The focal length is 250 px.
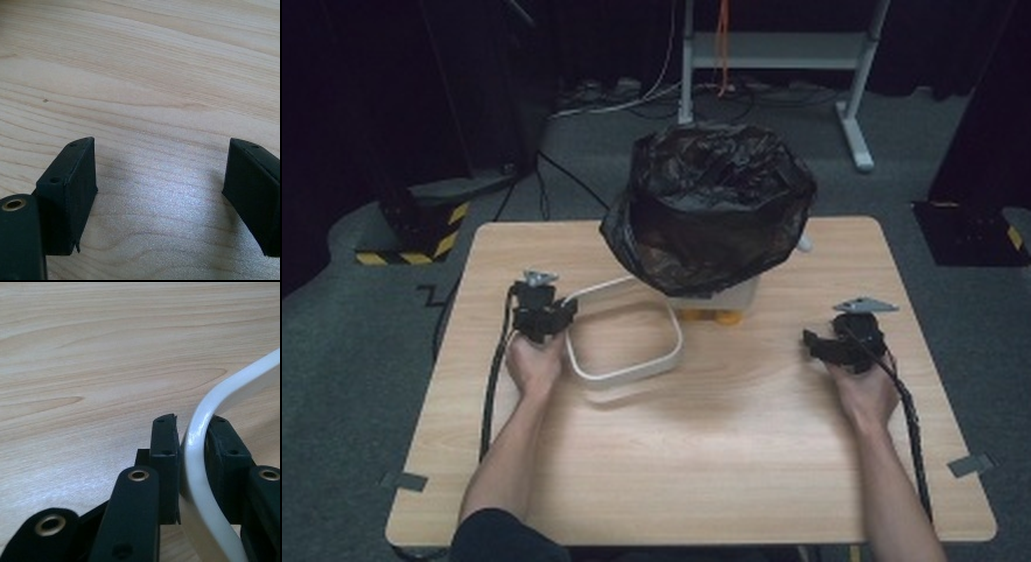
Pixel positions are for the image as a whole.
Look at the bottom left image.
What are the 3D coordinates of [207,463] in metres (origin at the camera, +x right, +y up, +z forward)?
(0.025, -0.015, 0.091)

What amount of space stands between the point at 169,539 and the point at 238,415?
8.5cm

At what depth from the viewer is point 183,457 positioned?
0.087 meters

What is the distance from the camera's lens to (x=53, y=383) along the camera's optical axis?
161 mm

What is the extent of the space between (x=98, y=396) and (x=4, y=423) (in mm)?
53

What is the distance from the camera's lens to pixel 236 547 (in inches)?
2.66

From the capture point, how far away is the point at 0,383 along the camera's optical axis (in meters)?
0.160

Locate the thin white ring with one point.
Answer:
(243, 380)

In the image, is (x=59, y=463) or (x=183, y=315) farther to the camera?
(x=183, y=315)

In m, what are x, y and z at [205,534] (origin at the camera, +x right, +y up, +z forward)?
(0.020, -0.034, 0.074)

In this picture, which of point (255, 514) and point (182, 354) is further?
point (182, 354)

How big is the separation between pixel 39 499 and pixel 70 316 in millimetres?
137

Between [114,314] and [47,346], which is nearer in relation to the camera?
[47,346]

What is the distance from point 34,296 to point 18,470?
0.146 meters

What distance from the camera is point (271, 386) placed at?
0.166 meters

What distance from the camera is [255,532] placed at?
0.213 feet

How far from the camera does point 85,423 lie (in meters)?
0.147

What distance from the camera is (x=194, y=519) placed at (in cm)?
7.9
